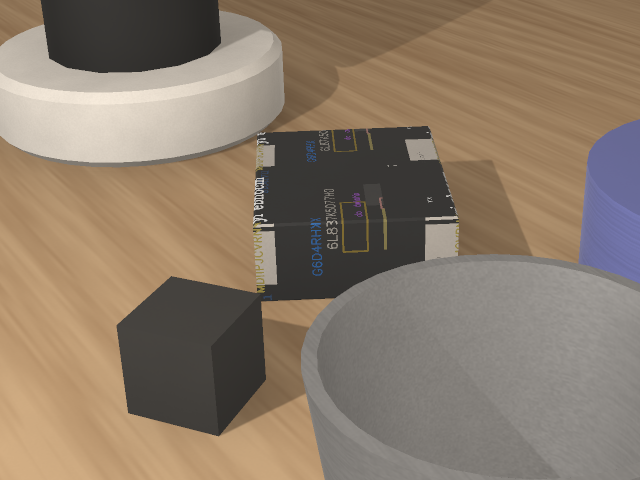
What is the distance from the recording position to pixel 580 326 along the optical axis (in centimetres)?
23.5

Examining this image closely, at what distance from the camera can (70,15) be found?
0.496m

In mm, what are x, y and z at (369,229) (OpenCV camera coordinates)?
(17, -4, 375)

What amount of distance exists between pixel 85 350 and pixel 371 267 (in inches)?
3.90

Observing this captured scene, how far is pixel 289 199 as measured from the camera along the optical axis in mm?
390

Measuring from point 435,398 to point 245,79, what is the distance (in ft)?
0.927

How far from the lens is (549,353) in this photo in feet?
0.790

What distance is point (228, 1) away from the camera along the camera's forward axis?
2.406 feet

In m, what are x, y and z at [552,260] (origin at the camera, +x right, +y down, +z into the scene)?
(0.049, 0.004, 0.237)

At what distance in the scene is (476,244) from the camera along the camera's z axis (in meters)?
0.420

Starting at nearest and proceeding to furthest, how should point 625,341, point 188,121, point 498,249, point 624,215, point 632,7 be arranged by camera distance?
1. point 625,341
2. point 624,215
3. point 498,249
4. point 188,121
5. point 632,7

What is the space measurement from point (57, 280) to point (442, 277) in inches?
8.14

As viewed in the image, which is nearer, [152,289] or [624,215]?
[624,215]

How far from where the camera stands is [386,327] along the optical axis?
9.22 inches

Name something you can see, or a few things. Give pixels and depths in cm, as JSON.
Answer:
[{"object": "cube", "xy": [192, 354], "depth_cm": 31.0}]

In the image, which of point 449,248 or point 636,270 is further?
point 449,248

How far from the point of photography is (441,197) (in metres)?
0.387

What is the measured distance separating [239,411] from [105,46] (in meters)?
0.227
